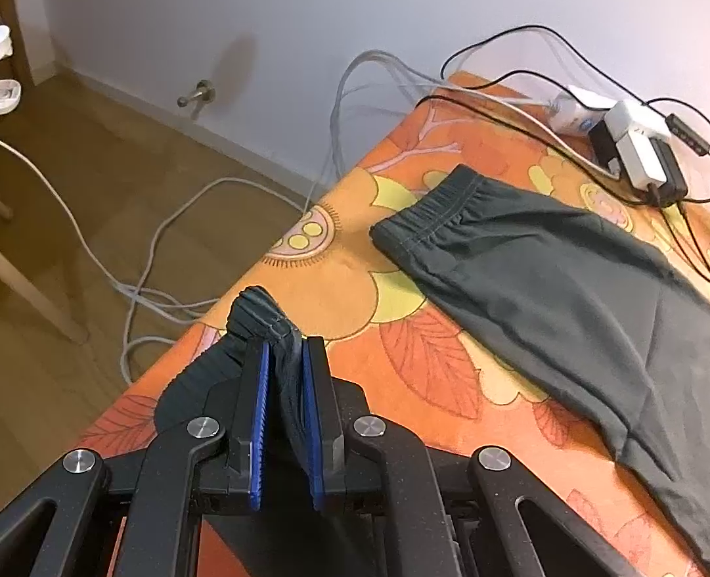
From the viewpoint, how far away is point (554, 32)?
1.122 ft

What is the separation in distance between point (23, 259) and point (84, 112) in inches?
20.21

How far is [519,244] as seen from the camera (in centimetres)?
23.8

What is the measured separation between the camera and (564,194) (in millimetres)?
300

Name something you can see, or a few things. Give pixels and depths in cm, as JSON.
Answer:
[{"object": "orange bedspread", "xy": [359, 281], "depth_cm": 21.6}]

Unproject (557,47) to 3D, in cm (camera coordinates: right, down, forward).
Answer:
(24.6, -25.8, 35.4)

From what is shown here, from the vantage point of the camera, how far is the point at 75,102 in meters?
0.826

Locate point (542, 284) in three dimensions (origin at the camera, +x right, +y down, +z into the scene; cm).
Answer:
(11.4, 0.1, 22.4)

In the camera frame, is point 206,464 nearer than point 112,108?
Yes

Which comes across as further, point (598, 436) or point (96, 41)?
point (96, 41)

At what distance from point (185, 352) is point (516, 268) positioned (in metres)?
0.188

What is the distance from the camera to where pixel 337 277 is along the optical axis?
215 millimetres

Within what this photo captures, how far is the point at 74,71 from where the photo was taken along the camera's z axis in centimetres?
87.2

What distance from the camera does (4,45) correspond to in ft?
0.543

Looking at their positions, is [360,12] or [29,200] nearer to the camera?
[360,12]

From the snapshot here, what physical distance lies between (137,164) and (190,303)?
1.255 ft

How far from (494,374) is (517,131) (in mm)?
266

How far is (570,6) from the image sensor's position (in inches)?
12.19
